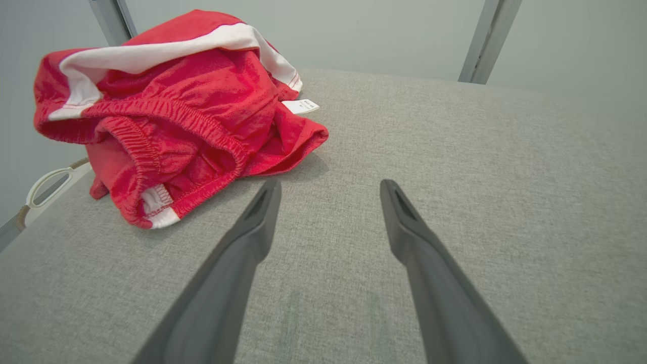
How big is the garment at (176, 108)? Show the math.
Actual size ≈ 21.6 cm
Edges: (87, 150), (285, 59)
Size in pixels = sqrt((285 - 87)^2 + (150 - 59)^2) = 218 px
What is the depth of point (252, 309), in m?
0.149
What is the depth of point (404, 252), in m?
0.080
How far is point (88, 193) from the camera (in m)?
0.216
